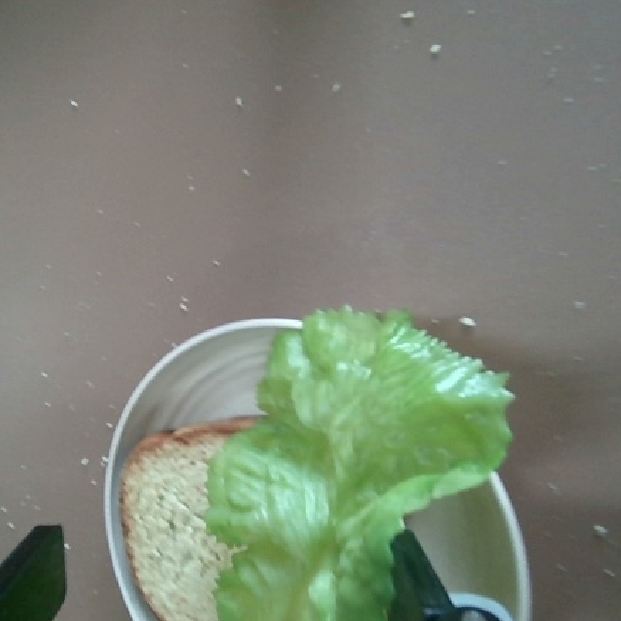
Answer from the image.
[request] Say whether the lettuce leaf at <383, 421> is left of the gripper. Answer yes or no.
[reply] no
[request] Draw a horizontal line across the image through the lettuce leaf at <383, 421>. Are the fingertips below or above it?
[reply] below
